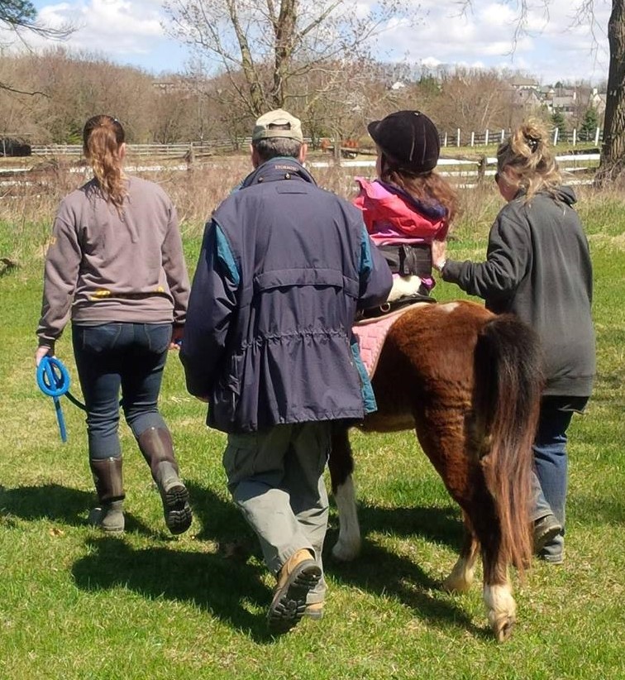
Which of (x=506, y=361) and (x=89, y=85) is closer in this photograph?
(x=506, y=361)

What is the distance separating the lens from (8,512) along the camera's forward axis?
18.1 ft

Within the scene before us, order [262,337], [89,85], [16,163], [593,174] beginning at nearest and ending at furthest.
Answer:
[262,337], [593,174], [16,163], [89,85]

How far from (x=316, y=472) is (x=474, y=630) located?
96 cm

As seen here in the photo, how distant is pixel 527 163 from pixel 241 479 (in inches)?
78.8

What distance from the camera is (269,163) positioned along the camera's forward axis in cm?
376

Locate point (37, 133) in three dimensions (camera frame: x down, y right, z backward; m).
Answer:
(-8.65, -11.53, -38.00)

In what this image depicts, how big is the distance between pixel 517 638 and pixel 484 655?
0.22 meters

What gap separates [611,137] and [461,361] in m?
18.3

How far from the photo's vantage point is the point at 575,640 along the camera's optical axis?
3801 mm

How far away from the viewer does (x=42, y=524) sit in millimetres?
5258

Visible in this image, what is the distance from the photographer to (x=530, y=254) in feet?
14.1

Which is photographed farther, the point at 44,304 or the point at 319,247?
the point at 44,304

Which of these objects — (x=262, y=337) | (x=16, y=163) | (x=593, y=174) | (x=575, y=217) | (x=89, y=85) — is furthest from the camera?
(x=89, y=85)

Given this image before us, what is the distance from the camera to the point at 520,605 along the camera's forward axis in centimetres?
415

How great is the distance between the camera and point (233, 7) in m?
22.1

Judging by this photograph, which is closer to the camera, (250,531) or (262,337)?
(262,337)

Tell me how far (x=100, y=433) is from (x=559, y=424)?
245 cm

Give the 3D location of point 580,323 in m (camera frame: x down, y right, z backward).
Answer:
(-0.08, 1.30, -4.40)

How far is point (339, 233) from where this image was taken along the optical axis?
3674 mm

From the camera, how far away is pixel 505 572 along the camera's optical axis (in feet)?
12.3

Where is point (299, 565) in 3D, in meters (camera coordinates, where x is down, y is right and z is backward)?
(0.89, -0.05, -3.58)

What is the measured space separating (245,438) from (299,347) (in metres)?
0.50
